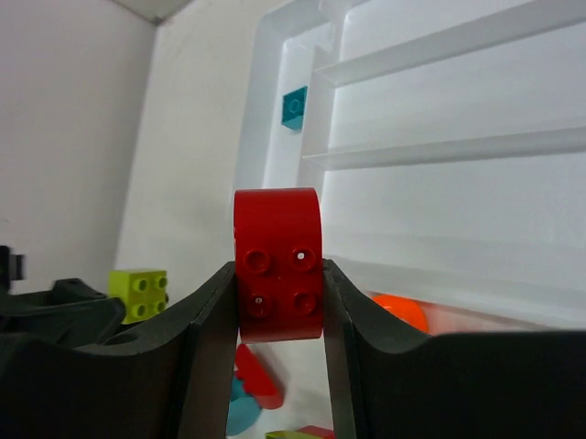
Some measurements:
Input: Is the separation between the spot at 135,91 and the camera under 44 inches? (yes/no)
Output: Yes
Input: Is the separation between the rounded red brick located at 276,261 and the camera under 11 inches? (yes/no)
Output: Yes
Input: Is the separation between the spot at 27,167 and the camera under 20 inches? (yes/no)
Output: No
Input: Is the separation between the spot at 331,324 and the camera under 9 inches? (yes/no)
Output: Yes
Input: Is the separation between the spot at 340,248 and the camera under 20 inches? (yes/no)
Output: Yes
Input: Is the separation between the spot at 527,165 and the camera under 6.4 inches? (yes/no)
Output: No
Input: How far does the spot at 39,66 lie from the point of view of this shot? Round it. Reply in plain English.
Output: Somewhere near 25 inches.
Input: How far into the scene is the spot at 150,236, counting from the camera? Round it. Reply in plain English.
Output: 23 inches.
